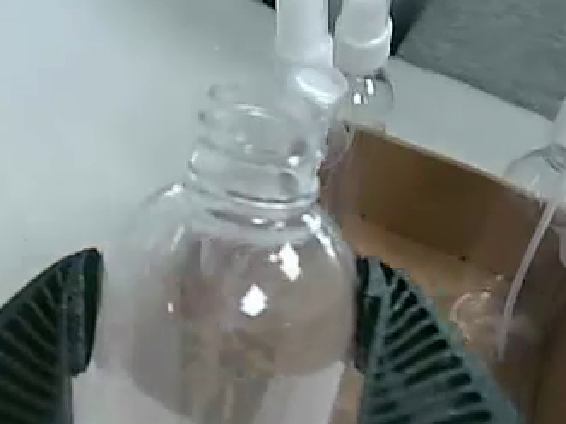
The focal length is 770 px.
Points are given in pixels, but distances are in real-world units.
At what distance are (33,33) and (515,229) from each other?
0.323m

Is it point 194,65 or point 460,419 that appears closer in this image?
point 460,419

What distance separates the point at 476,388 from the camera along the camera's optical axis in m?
0.099

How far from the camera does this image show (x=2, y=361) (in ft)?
0.326

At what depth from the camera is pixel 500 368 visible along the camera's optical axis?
36.2cm

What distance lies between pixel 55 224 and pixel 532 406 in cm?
23.4

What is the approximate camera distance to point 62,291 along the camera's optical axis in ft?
0.384

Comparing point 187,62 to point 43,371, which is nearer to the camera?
point 43,371

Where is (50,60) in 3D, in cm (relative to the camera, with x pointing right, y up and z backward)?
(-14.5, 9.4, -46.8)

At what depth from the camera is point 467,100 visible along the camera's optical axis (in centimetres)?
52.5

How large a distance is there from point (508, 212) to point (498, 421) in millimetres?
253

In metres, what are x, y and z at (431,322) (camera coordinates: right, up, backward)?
(0.021, -0.016, -0.114)

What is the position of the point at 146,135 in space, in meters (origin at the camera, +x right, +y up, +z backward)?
(-0.079, 0.044, -0.440)

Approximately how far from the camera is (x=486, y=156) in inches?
19.23

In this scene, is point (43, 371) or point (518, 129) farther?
point (518, 129)

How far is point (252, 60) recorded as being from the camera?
52.1cm

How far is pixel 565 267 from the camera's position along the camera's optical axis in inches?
13.18

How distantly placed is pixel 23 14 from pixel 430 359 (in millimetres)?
457

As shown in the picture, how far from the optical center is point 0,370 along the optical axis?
3.85 inches

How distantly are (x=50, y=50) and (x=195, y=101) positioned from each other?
0.099 m

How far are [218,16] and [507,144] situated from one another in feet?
0.723
